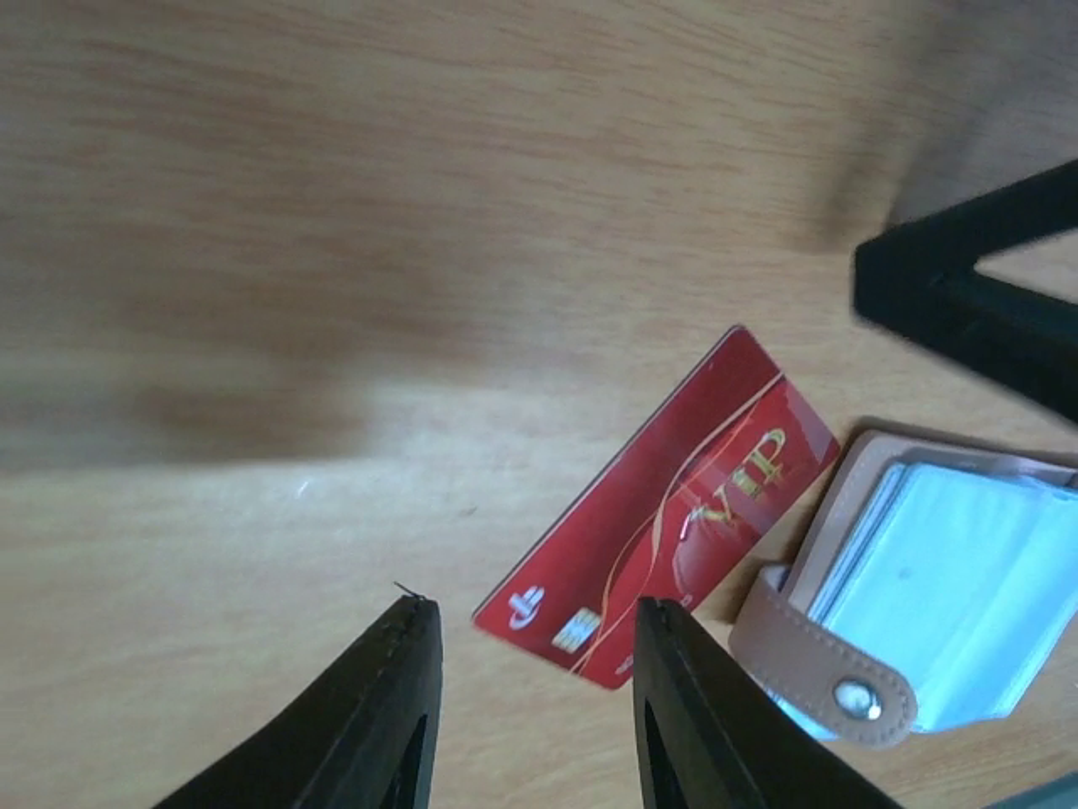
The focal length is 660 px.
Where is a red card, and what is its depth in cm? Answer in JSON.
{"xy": [735, 445], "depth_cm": 15.0}
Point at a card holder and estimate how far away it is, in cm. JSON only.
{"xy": [839, 690], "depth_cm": 15.0}
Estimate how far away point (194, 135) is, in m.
0.09
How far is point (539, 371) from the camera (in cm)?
12.3
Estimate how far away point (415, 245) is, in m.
0.10
